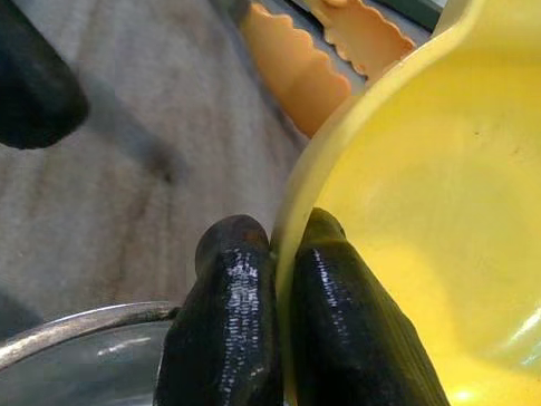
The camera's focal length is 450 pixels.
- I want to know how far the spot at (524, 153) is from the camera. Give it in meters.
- The camera is 0.134 m from the spot at (524, 153).
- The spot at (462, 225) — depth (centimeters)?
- Its depth is about 13.3 cm.
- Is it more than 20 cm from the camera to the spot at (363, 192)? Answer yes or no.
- no
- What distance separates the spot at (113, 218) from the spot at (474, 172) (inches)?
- The distance is about 4.2 in.
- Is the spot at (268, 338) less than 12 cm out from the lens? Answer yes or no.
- yes
